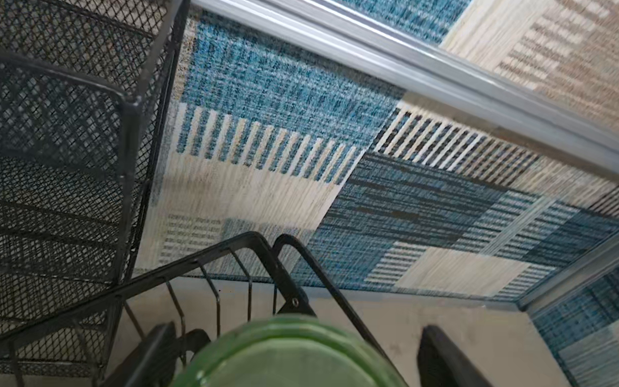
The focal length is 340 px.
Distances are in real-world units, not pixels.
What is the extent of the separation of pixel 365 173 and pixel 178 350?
352 millimetres

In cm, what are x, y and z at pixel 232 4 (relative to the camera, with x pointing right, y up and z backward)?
(-4.8, 11.0, -19.7)

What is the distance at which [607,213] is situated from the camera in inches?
23.15

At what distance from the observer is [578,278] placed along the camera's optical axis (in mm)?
690

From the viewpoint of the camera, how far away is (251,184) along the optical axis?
0.399m

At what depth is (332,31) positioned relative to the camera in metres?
0.215

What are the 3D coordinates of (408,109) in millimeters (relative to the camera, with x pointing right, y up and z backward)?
(105, 86, -357)

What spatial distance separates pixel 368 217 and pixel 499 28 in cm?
26.6

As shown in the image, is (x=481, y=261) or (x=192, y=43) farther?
(x=481, y=261)

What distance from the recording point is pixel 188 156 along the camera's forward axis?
0.353 m

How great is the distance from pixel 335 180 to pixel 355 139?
0.062 metres

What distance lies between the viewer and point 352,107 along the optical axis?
0.342 m

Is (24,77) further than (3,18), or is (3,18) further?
(3,18)

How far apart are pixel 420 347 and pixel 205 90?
278mm

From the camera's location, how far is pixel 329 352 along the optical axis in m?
0.084

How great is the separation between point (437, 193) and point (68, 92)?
17.70 inches

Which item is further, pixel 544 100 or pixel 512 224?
pixel 512 224

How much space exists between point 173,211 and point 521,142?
1.433 feet

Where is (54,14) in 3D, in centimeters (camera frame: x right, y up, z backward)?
(-18.6, 12.2, -22.7)

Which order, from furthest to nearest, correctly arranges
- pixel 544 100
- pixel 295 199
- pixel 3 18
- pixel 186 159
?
pixel 295 199, pixel 186 159, pixel 544 100, pixel 3 18

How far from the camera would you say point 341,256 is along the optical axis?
535 millimetres

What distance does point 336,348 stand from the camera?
0.084m

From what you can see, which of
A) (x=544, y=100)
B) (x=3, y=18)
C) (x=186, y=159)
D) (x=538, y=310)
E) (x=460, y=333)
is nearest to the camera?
(x=3, y=18)
